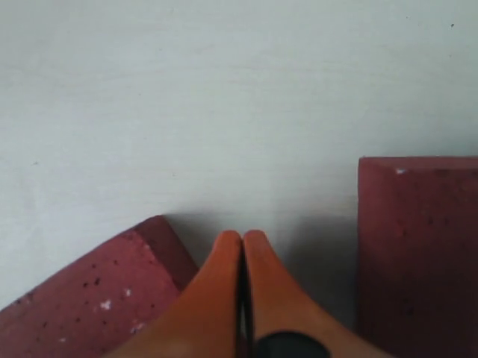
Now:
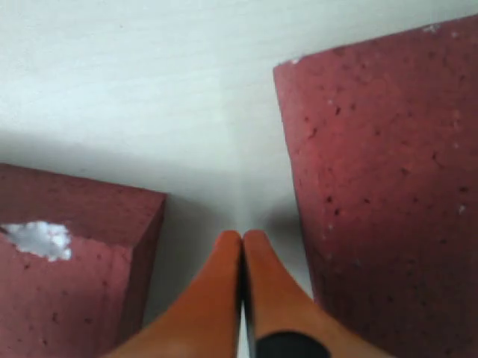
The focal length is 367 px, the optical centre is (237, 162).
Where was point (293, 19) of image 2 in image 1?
[304, 186]
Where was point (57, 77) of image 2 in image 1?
[105, 211]
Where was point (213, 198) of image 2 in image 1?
hidden
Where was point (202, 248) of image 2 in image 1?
out of view
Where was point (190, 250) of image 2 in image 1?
out of view
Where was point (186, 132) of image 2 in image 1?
hidden
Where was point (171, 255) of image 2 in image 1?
out of view
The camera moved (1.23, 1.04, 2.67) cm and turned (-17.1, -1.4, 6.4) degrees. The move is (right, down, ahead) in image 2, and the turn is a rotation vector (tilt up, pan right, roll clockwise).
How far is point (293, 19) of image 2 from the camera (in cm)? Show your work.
In image 1: (304, 186)
Lens distortion: small
With the camera's turn undone = (304, 186) rotated by (17.1, 1.4, -6.4) degrees = (311, 66)
Shift in y = 66 - 19 = 47 px
Pixels from centre = 66 - 162 = -96 px
Depth = (focal length × move down - pixels from centre × move ahead) / shift = (367 × 1.04 - (-96) × 2.67) / 47 = (381.68 - (-256.32)) / 47 = 638 / 47 = 13.6 cm
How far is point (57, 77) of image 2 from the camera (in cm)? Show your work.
In image 1: (105, 211)
Lens distortion: small
With the camera's turn undone = (105, 211) rotated by (17.1, 1.4, -6.4) degrees = (115, 115)
Shift in x = 115 - 57 = 58 px
Pixels from centre = 115 - 237 = -122 px
Depth = (focal length × move right - pixels from centre × move ahead) / shift = (367 × 1.23 - (-122) × 2.67) / 58 = (451.41 - (-325.74)) / 58 = 777.15 / 58 = 13.4 cm
